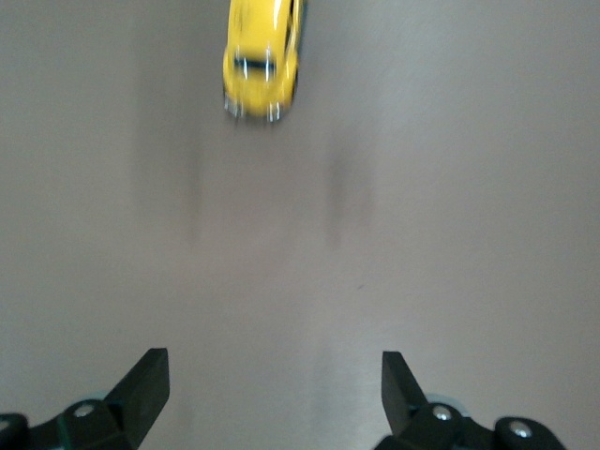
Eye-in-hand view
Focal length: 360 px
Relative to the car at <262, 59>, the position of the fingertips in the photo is lower.
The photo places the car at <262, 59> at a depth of 206 millimetres.
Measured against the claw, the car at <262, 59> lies left.
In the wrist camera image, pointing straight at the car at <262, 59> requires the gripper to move up.
